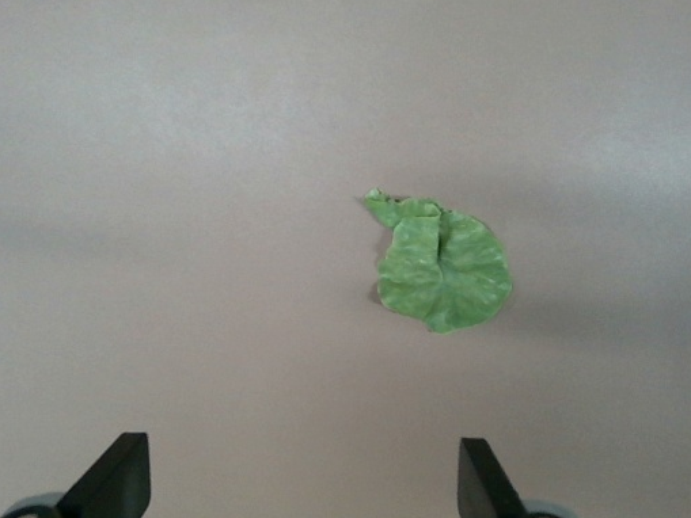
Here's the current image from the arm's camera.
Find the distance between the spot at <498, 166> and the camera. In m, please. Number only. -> 0.442
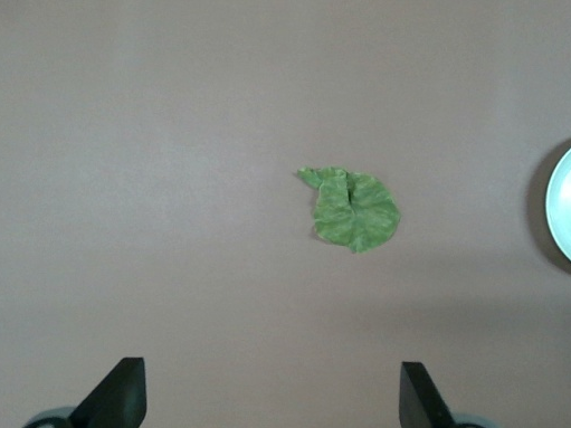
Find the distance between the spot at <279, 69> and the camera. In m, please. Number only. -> 0.594
